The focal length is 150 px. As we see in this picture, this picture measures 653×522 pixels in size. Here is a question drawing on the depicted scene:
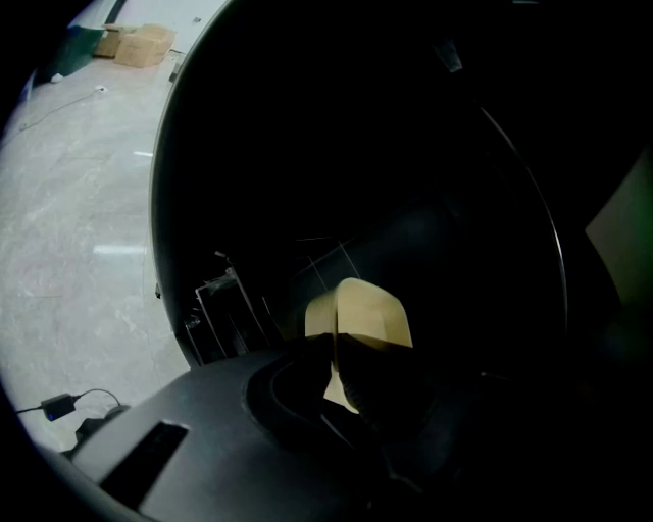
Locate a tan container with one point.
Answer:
(361,311)

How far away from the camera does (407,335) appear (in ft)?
0.596

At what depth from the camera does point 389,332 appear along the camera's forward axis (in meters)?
0.189
